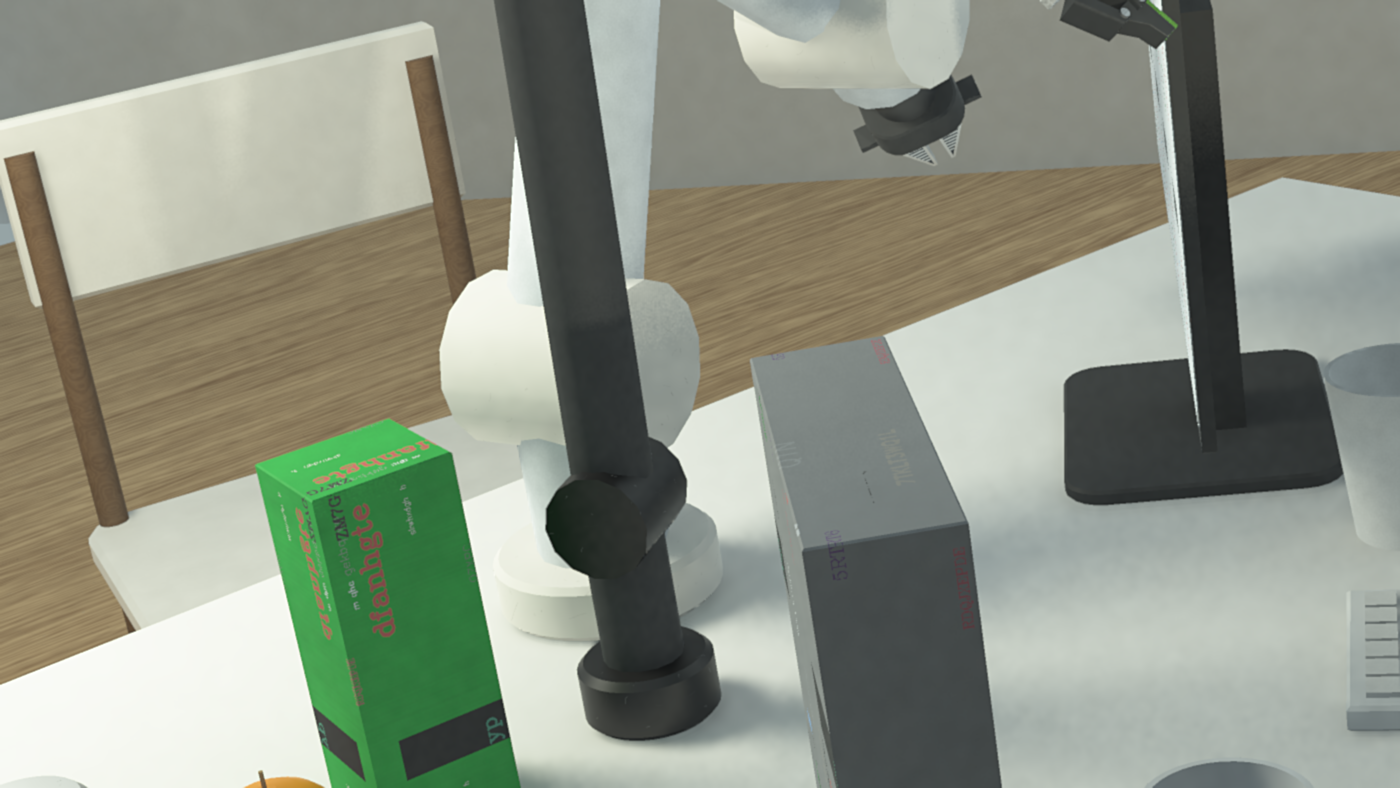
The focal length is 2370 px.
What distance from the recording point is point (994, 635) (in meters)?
1.310

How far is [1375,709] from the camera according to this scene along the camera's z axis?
1.147m

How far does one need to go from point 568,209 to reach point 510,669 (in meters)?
0.321

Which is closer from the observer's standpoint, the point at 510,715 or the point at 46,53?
the point at 510,715

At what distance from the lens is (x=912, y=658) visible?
0.767m

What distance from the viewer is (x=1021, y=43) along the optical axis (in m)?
4.463

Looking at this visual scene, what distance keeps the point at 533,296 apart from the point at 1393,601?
501mm

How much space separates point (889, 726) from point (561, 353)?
0.464 meters

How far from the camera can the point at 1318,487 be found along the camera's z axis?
142.6 cm

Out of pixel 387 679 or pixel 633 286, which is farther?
pixel 633 286

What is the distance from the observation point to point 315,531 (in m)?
1.118

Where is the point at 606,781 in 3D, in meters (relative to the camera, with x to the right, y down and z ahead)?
(-0.048, 0.200, 1.224)

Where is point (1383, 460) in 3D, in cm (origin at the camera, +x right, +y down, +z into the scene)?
(37.7, 3.7, 130.6)

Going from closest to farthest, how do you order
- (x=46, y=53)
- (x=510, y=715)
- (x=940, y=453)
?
(x=510, y=715) → (x=940, y=453) → (x=46, y=53)

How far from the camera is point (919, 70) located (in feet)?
4.841

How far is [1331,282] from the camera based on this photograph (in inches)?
69.35

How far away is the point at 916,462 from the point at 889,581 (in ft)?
0.200

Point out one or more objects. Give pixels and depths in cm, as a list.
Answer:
- monitor (1153, 401): 156.9 cm
